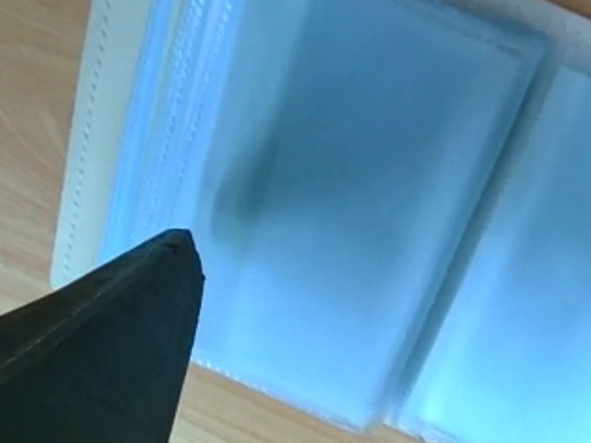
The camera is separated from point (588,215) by 149 mm.
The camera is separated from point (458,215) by 155 mm.
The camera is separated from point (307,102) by 153 mm.
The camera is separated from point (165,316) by 135 mm.
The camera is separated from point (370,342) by 174 mm.
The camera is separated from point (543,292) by 158 mm.
